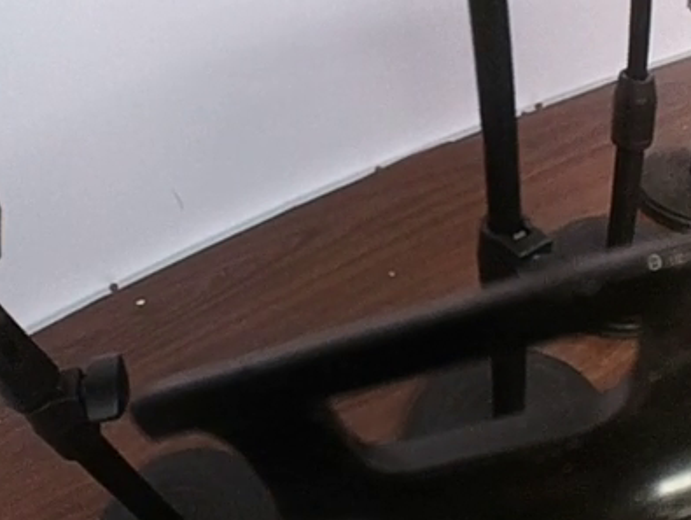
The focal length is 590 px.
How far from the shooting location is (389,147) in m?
0.565

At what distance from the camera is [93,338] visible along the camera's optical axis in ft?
1.452

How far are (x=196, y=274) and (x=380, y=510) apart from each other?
0.424 meters

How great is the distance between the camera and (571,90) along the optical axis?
61.5cm

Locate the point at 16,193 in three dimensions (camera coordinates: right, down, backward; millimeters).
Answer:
(-273, -58, -438)

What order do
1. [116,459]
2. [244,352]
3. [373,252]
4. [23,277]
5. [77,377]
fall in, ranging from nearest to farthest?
1. [77,377]
2. [116,459]
3. [244,352]
4. [373,252]
5. [23,277]

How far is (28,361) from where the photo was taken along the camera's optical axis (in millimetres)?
177

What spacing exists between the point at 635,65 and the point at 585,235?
14.6cm

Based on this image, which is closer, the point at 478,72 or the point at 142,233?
the point at 478,72

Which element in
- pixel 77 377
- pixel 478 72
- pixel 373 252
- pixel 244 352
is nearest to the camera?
pixel 478 72

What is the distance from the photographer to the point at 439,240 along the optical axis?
0.440 m

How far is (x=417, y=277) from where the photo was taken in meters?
0.413

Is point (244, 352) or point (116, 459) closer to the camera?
point (116, 459)

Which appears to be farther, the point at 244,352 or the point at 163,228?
the point at 163,228

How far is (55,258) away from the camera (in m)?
0.482

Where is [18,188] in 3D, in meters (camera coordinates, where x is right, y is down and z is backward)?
(-0.271, -0.062, -0.437)

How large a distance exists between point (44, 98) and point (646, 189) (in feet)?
1.546

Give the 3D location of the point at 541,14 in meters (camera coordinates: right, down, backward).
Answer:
(0.197, -0.256, -0.552)

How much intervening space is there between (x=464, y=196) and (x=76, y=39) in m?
0.335

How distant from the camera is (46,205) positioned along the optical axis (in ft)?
1.495

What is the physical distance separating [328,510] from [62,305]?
506 millimetres

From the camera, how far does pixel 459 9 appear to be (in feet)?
1.688

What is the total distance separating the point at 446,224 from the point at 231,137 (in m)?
0.199
